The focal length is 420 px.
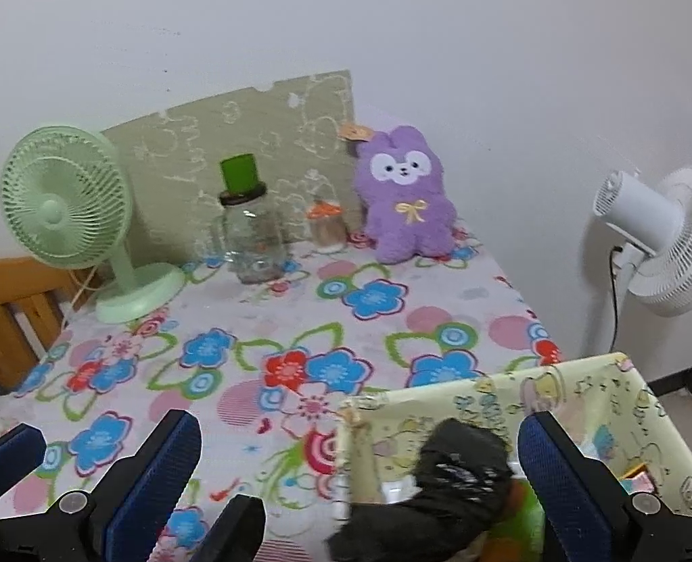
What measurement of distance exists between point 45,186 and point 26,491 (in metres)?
0.373

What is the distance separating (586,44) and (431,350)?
0.642 m

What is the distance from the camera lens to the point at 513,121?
25.95 inches

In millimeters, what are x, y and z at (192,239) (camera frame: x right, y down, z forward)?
(-284, -79, 735)

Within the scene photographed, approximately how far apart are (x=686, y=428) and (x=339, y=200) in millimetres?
1252

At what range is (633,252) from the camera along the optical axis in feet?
1.998

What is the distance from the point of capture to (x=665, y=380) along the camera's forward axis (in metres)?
1.016

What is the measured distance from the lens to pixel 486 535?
0.163m

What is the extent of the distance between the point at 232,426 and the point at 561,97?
73.8 centimetres

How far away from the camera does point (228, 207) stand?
571mm

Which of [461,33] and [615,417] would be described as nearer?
[615,417]

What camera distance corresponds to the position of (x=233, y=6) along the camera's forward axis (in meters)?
0.548

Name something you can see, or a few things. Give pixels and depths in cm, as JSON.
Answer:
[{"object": "crumpled black bag", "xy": [442, 500], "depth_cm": 16.1}, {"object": "small orange-lidded jar", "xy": [326, 226], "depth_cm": 65.0}, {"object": "green cup", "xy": [239, 174], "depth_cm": 55.7}, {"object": "flowered cloth", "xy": [254, 324], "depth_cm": 52.4}, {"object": "white floor fan", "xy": [672, 243], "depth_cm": 54.9}, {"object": "pale yellow printed fabric box", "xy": [652, 432], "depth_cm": 18.5}]

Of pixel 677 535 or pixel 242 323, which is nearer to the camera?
pixel 677 535

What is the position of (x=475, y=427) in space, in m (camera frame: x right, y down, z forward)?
(0.063, 0.072, 0.189)

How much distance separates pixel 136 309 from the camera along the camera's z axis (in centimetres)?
59.5

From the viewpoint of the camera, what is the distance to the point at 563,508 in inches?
2.94
